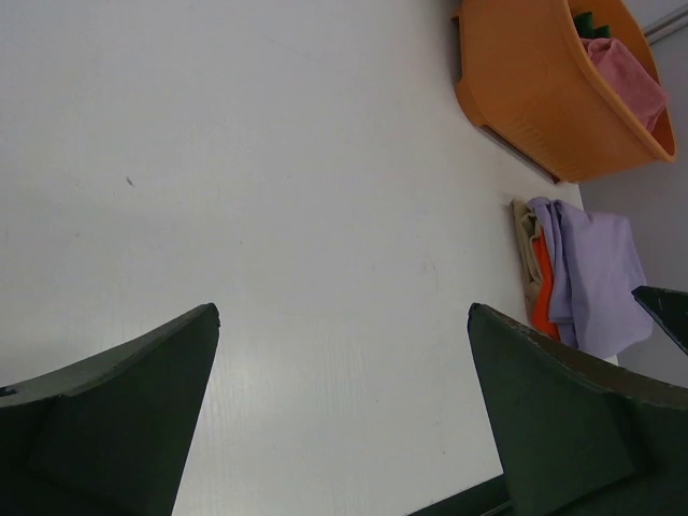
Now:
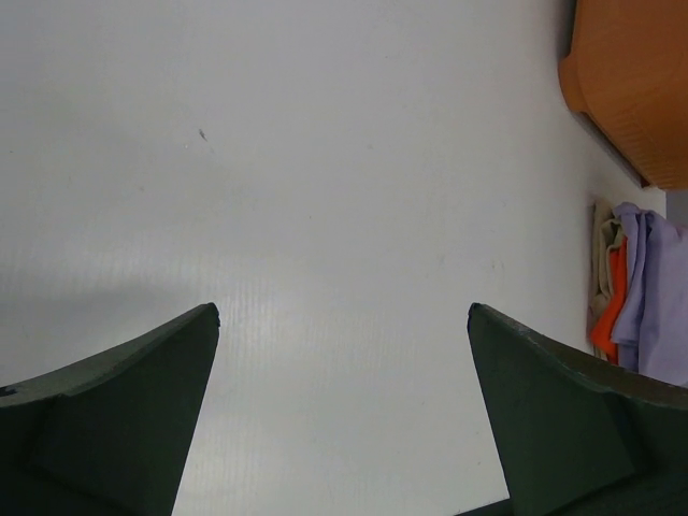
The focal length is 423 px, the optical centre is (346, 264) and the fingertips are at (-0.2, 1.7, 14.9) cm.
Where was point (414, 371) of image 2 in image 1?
[364, 373]
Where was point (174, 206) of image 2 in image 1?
[111, 251]
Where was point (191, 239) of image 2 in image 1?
[131, 281]
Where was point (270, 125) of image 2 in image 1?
[192, 166]
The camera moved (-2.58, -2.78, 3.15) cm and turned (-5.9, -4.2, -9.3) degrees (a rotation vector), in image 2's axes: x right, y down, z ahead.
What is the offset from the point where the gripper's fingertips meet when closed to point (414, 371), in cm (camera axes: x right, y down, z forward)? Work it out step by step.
Same point in image 1: (364, 373)
Lens distortion: small
Corrected for the turn = (364, 373) rotated by (5.9, 4.2, 9.3) degrees = (380, 332)
Disparity in y = 332 - 371 = -39 px
Pixels from centre = 332 - 264 = 68 px
Depth = (focal length * move down - pixels from centre * move ahead) / disparity = (423 * (-2.78) - 68 * 3.15) / (-39) = (-1175.94 - 214.2) / (-39) = -1390.14 / (-39) = 35.6 cm
Right of the camera = (x - centre x) * depth / focal length = (414 - 346) * 35.6 / 423 = 5.7 cm
Down from the camera = (y - centre y) * depth / focal length = (371 - 264) * 35.6 / 423 = 9.0 cm
From the fingertips = (right, down, depth) - fingertips = (5.7, 9.0, 35.6) - (-0.2, 1.7, 14.9) = (5.9, 7.3, 20.7) cm
Would the fingertips close on that exact spot? no
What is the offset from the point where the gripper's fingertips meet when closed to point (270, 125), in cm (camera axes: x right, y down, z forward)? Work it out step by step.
Same point in image 1: (192, 166)
Lens distortion: small
Corrected for the turn = (192, 166) rotated by (5.9, 4.2, 9.3) degrees = (243, 100)
Disparity in x = 243 - 270 = -27 px
Pixels from centre = 243 - 346 = -103 px
Depth = (focal length * move right - pixels from centre * move ahead) / disparity = (423 * (-2.58) - (-103) * 3.15) / (-27) = (-1091.34 - (-324.45)) / (-27) = -766.89 / (-27) = 28.4 cm
Right of the camera = (x - centre x) * depth / focal length = (270 - 346) * 28.4 / 423 = -5.1 cm
Down from the camera = (y - centre y) * depth / focal length = (125 - 264) * 28.4 / 423 = -9.3 cm
From the fingertips = (right, down, depth) - fingertips = (-5.1, -9.3, 28.4) - (-0.2, 1.7, 14.9) = (-4.9, -11.0, 13.5) cm
Would the fingertips close on that exact spot? no
